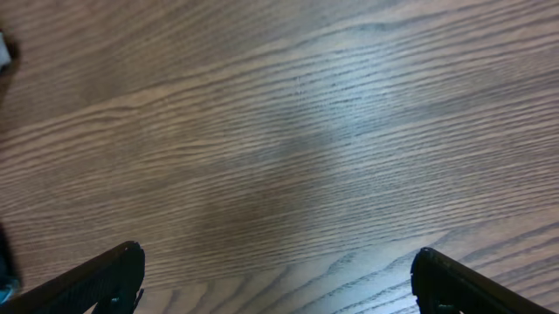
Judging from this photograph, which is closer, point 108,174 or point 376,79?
point 376,79

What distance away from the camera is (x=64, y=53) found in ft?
0.74

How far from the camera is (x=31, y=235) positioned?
0.24 meters

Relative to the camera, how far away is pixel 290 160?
0.21 m

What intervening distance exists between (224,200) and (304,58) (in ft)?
0.40

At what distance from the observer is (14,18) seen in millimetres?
230

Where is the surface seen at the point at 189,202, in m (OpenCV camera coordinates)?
(-0.071, 0.035, 0.221)

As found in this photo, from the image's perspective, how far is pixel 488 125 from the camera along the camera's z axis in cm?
19.3

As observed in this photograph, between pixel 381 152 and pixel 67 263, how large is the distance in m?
0.27

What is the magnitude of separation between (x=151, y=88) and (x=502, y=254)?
28.4cm

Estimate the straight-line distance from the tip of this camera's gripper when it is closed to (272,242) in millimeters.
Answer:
124

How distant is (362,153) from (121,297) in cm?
16.7

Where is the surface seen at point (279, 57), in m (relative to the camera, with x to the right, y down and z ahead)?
(-0.001, -0.074, 0.208)

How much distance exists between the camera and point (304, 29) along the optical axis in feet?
0.67

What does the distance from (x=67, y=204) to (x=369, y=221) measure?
24.4 centimetres

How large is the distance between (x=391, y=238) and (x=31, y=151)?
0.30 meters

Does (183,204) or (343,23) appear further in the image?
(183,204)

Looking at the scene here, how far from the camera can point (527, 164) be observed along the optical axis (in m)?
0.19

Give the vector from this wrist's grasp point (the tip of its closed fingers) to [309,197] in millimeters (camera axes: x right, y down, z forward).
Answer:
(22, -4, 115)

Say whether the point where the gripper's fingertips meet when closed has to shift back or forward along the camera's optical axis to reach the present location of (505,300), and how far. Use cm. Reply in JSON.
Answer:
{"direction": "back", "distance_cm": 3.5}

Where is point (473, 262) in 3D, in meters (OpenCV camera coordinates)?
(0.137, 0.074, 0.199)

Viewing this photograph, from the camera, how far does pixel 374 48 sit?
0.20 meters

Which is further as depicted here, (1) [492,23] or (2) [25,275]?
(2) [25,275]

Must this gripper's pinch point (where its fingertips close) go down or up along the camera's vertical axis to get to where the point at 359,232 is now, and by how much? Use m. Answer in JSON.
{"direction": "down", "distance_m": 0.021}

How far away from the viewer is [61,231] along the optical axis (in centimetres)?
23.5
